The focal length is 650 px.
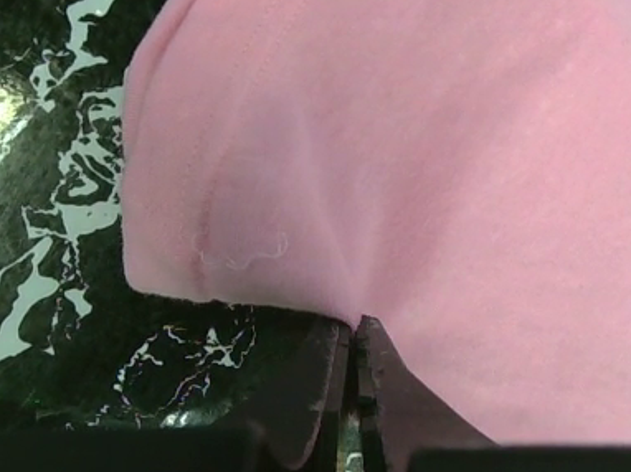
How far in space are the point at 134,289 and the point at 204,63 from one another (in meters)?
0.060

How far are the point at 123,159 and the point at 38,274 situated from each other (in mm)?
35

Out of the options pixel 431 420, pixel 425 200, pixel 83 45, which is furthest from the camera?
pixel 425 200

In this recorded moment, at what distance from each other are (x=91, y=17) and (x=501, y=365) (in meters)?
0.148

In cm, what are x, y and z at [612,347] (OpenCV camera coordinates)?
(9.8, 3.7, 20.6)

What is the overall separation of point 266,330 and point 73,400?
52 millimetres

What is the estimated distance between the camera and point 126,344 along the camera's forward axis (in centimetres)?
17.0

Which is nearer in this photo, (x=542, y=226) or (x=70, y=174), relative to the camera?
(x=70, y=174)

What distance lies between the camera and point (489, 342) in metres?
0.191

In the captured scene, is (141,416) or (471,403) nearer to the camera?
(141,416)

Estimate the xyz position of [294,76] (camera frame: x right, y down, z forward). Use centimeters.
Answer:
(-0.5, -4.1, 16.7)

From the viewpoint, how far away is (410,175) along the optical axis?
0.585 feet

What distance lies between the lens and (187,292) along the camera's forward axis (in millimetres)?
171

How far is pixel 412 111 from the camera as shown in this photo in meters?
0.177

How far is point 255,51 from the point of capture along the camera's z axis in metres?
0.164

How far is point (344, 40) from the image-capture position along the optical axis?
170mm

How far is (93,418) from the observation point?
16.9cm

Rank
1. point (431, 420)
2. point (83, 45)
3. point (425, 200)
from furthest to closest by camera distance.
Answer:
1. point (425, 200)
2. point (83, 45)
3. point (431, 420)

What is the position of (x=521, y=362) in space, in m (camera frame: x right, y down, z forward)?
(0.064, 0.039, 0.195)

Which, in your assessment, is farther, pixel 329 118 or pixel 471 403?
pixel 471 403

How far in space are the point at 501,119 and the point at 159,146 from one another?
3.77 inches

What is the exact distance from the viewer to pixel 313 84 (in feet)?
0.554
